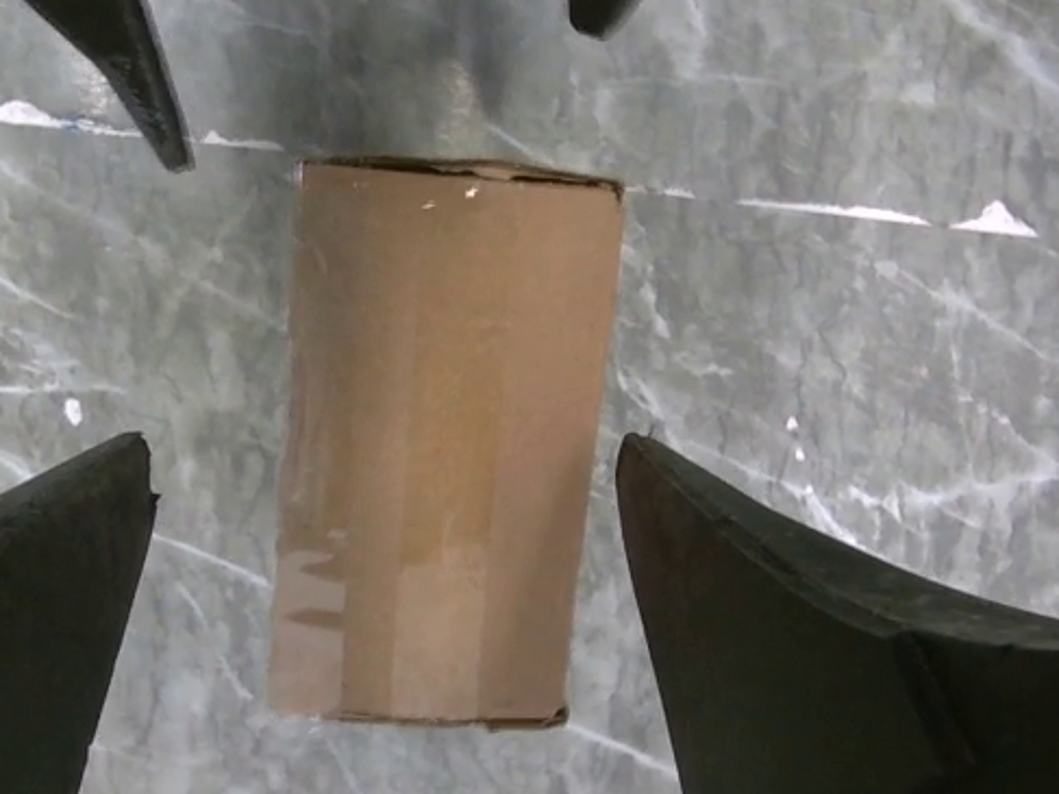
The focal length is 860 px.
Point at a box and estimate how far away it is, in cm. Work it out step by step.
Location: (455, 283)
Endpoints: (423, 720), (464, 163)
Size in the image = √((464 - 423)² + (720 - 163)²) = 559 px
Real size ≈ 10.8 cm
Distance from the camera = focal length × real size / size in the image = 860 × 10.8 / 559 = 16.6 cm
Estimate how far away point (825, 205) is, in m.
0.265
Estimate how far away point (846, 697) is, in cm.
7.2
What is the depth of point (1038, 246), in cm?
27.2
